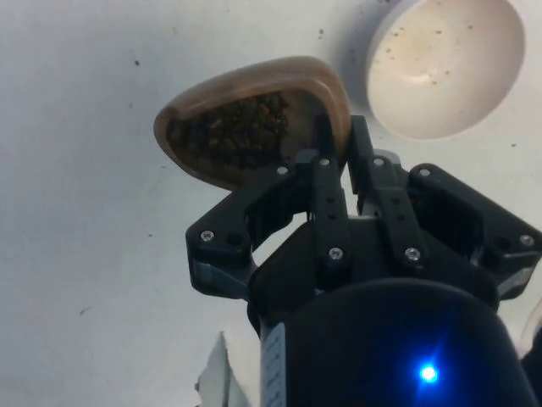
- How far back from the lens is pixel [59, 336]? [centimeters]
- Approximately 58.0 centimeters.
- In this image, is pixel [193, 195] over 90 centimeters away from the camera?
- no
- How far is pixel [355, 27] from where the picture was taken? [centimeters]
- It's about 39.8 centimeters away.
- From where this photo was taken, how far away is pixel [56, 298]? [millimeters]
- 543 millimeters from the camera.
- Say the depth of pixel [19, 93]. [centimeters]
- 40.4 centimeters or so.
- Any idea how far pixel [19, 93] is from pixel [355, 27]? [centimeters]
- About 26.5 centimeters apart.
